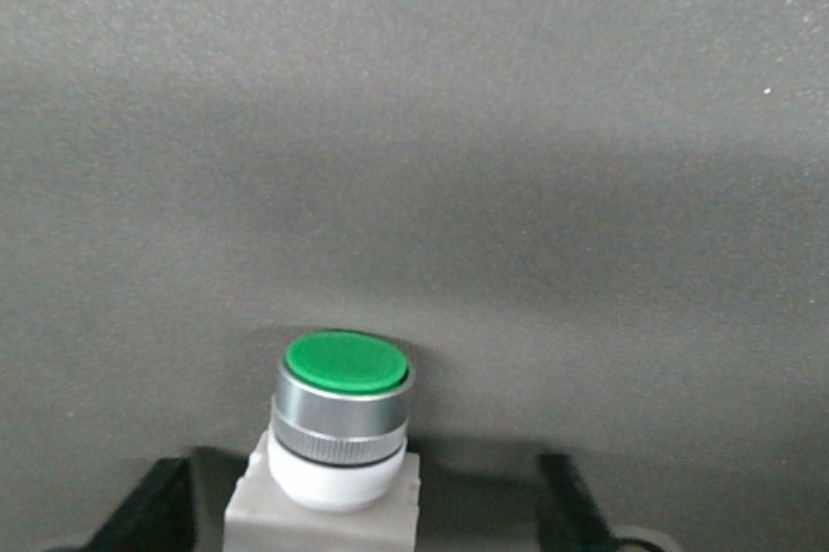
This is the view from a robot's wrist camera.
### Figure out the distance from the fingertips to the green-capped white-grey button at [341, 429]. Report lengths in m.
0.048m.

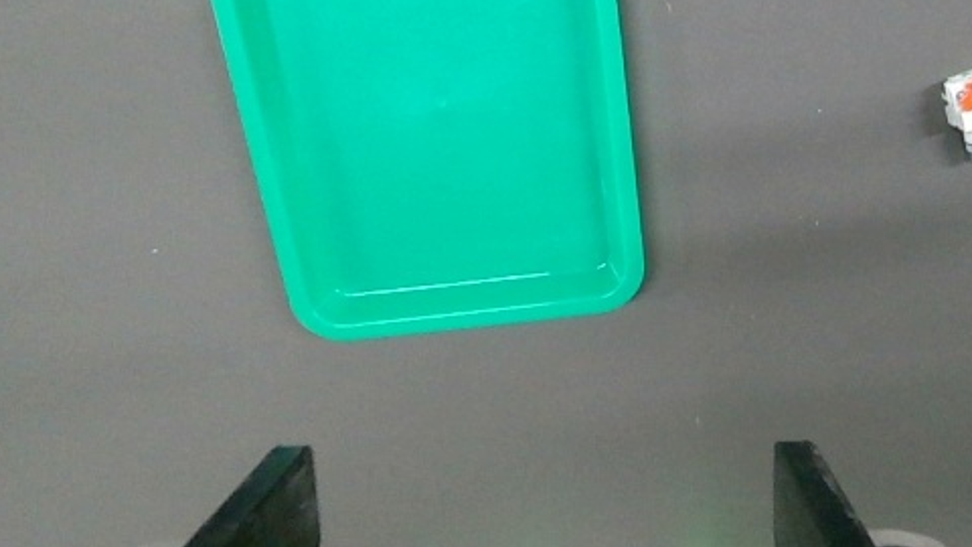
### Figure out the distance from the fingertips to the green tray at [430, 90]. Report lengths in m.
0.433m.

